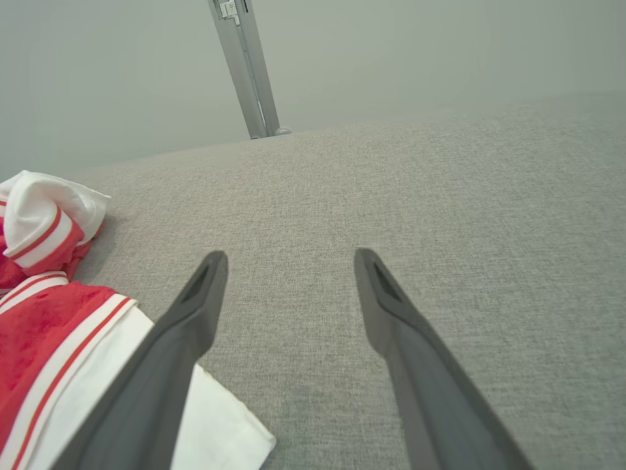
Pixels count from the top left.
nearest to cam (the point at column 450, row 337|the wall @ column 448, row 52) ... the point at column 450, row 337
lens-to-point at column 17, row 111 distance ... 680 mm
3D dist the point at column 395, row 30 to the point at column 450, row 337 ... 595 mm
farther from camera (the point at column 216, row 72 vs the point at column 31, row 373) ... the point at column 216, row 72
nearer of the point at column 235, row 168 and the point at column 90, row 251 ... the point at column 90, row 251
